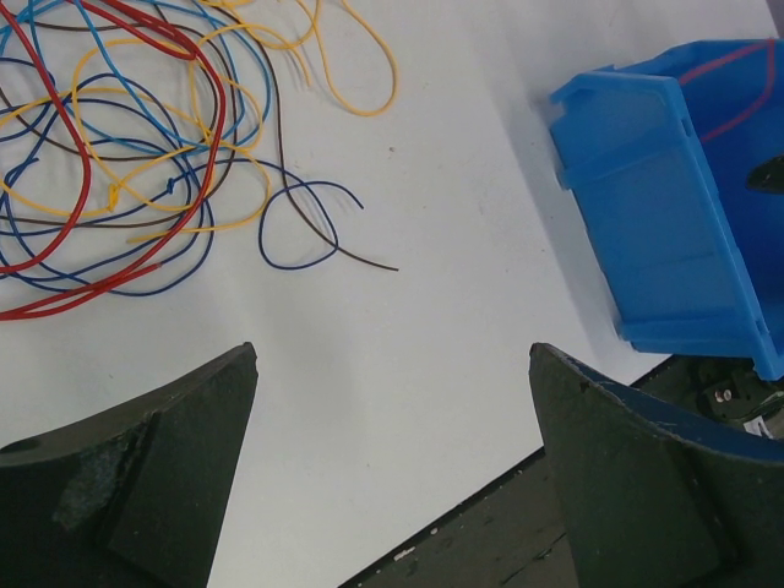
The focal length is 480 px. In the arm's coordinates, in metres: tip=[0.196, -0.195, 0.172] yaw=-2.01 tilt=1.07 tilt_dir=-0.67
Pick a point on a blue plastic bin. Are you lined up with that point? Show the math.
Blue plastic bin: pixel (690, 244)
Spot straight below the gripper: (294, 360)
Gap right in the image ≈ 0.247 m
Gap up in the image ≈ 0.075 m
Image right, in the arm's axes = (cos(yaw), sin(yaw)) = (cos(-2.01), sin(-2.01)) = (-0.425, -0.905)
Image up, in the arm's axes = (-sin(yaw), cos(yaw)) = (0.905, -0.425)
Move = gap right · image right + gap up · image up = 0.247 · (-0.425, -0.905) + 0.075 · (0.905, -0.425) = (-0.037, -0.255) m
New position = tip + move = (0.196, -0.195) + (-0.037, -0.255) = (0.159, -0.450) m
Length of the move = √((-0.037)² + (-0.255)²) = 0.258 m
Lined up (within 0.02 m)? 0.258 ≥ 0.02, so no
